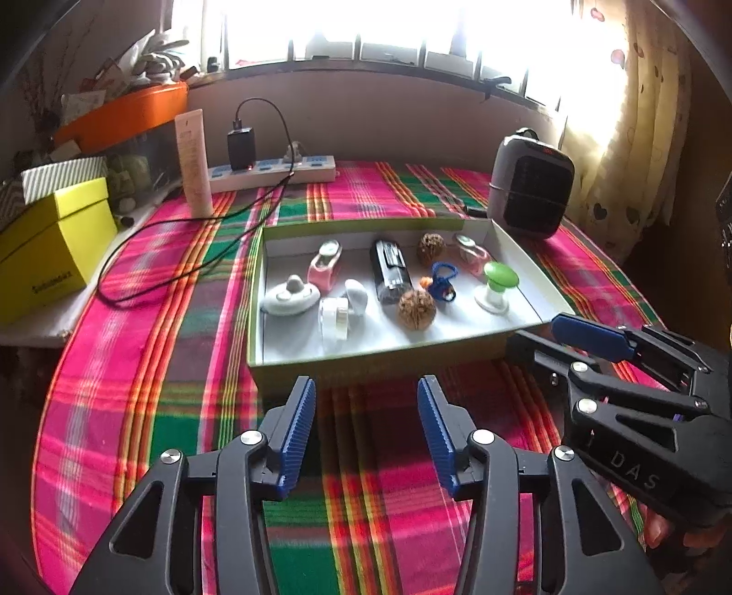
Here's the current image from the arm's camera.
1. What depth does the camera see the grey heater at pixel 530,183 at?
27.7 centimetres
2. How far into the scene is the upright tube at pixel 195,165, counting from the camera?
26.3 centimetres
3. Quick sanity check: the power strip at pixel 275,172 more than 47 centimetres out from the camera?
no
4. Identify whichever of the spot at pixel 496,390 and the spot at pixel 593,391 lies farther from the camera.
the spot at pixel 496,390
